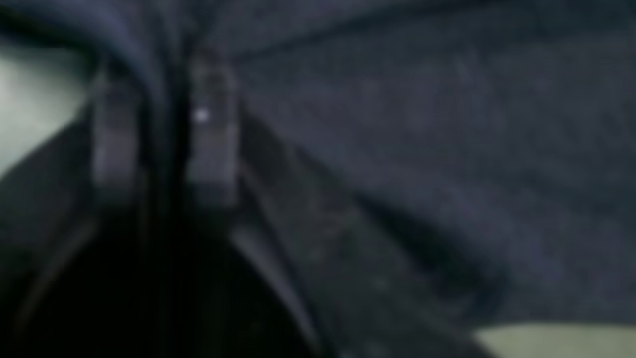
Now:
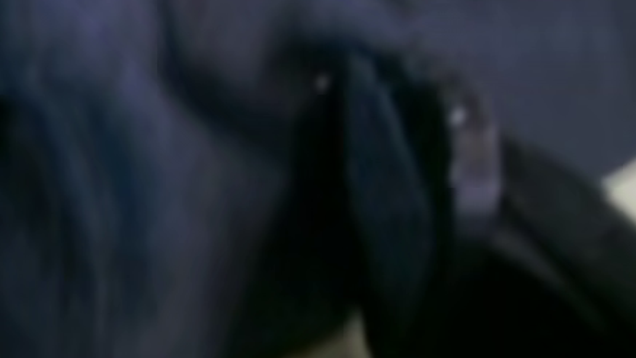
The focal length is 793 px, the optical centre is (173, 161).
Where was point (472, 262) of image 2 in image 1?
on the gripper
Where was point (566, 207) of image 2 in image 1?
on the gripper
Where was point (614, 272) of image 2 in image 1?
on the gripper
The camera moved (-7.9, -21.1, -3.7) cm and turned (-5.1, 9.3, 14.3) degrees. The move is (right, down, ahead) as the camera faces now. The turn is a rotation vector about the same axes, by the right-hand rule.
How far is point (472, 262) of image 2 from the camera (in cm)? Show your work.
In image 1: it moves with the camera, so can't triangulate
Estimated depth ≈ 7.6 cm
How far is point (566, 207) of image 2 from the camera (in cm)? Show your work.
In image 1: it moves with the camera, so can't triangulate
Estimated depth ≈ 7.4 cm
